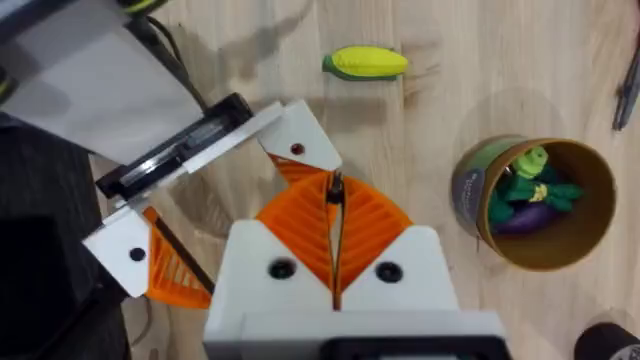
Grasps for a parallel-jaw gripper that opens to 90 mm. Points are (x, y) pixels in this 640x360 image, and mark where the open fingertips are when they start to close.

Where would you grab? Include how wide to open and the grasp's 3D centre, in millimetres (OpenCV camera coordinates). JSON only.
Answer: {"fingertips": [[363, 37], [363, 90]], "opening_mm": 56, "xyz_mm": [43, -122, 404]}

